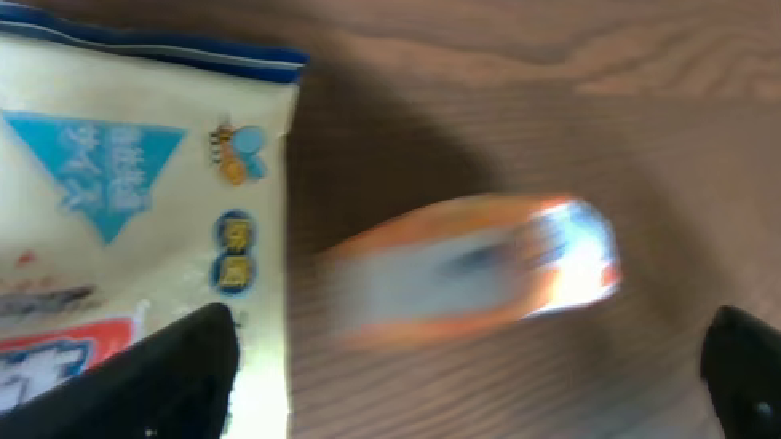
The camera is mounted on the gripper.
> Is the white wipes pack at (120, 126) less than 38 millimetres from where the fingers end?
No
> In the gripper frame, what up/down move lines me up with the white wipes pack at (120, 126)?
Up by 30 millimetres
